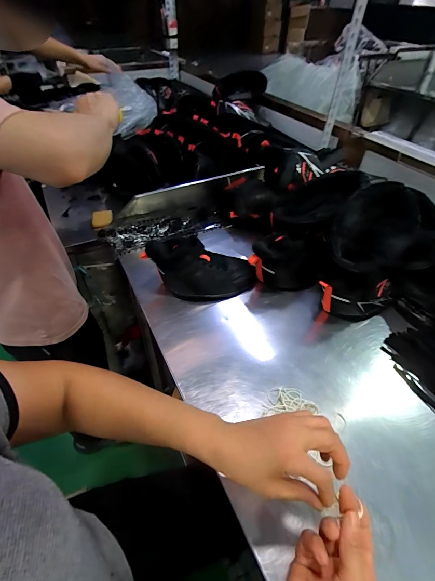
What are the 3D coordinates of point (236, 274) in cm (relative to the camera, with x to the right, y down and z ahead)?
(4.2, -3.5, 65.7)

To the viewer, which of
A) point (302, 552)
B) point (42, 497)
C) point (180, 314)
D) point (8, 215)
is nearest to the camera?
point (42, 497)

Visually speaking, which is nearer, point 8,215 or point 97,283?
point 8,215

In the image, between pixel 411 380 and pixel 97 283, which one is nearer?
pixel 411 380

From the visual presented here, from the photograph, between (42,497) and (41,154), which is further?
(41,154)

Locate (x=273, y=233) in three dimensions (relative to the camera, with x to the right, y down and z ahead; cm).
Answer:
(12.1, -12.3, 66.8)

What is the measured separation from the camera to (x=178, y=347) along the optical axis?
0.563 meters

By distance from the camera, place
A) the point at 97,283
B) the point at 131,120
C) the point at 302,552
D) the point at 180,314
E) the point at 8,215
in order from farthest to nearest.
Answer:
the point at 131,120 → the point at 97,283 → the point at 180,314 → the point at 8,215 → the point at 302,552

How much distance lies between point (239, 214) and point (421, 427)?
2.038ft

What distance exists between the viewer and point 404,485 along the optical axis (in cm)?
41.4

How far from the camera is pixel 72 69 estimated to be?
1.609m

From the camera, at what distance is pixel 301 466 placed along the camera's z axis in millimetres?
295

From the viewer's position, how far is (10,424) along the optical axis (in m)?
0.291

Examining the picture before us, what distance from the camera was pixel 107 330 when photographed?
0.973 m

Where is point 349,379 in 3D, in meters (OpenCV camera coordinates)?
(0.224, 0.151, 0.523)

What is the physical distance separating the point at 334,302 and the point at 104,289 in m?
0.642

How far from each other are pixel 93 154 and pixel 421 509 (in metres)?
0.612

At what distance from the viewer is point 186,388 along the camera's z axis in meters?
0.508

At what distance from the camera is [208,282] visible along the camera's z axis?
2.071 feet

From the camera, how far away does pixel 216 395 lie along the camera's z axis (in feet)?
1.636

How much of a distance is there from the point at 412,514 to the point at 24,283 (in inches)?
28.15

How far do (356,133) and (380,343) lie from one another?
66.4 cm

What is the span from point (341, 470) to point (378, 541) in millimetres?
151
